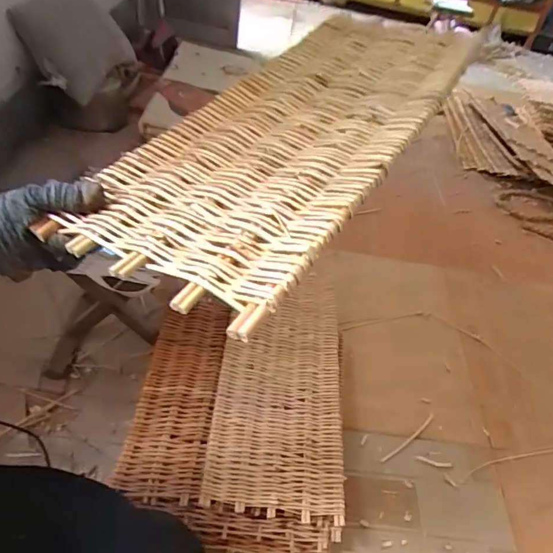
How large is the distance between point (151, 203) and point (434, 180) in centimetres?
144.9

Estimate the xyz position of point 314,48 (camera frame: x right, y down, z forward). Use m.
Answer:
(0.052, -0.306, 0.617)

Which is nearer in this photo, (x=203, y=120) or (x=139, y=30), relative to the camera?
(x=203, y=120)

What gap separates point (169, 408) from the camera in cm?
79.9

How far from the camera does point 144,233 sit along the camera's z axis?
1.204 ft

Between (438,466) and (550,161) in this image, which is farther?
(550,161)

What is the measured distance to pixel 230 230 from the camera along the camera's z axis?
14.29 inches

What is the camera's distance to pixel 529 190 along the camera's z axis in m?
1.66

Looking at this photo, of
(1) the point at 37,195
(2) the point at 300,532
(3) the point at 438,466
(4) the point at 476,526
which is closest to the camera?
(1) the point at 37,195

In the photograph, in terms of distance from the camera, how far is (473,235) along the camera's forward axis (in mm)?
1474

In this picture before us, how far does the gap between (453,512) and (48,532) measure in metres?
0.73

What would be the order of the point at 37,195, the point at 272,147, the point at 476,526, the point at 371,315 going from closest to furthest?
the point at 37,195 → the point at 272,147 → the point at 476,526 → the point at 371,315

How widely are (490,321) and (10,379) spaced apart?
1.14m

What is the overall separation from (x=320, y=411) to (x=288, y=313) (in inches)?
9.45

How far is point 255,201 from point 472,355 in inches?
36.28

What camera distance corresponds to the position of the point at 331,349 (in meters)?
0.93

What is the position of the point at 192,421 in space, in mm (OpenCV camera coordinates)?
(-146, 252, 786)

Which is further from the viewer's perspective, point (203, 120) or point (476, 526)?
point (476, 526)

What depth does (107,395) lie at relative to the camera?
889 millimetres

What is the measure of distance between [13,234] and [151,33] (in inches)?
64.39

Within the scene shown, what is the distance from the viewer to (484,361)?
3.612 ft

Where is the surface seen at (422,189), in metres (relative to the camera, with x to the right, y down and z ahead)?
(0.519, -0.310, 1.594)

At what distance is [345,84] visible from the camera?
21.90 inches
